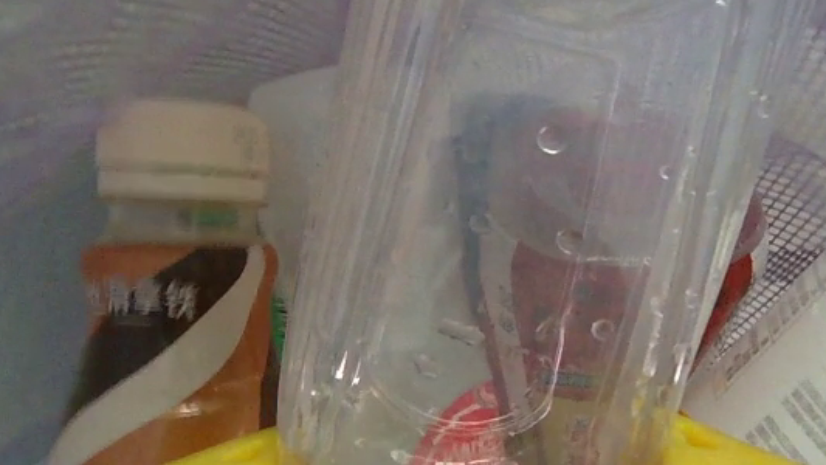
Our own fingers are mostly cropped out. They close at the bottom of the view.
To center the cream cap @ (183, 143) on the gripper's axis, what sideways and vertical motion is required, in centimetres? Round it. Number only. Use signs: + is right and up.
-5, +3
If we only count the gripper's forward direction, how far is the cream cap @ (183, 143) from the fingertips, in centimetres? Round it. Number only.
5
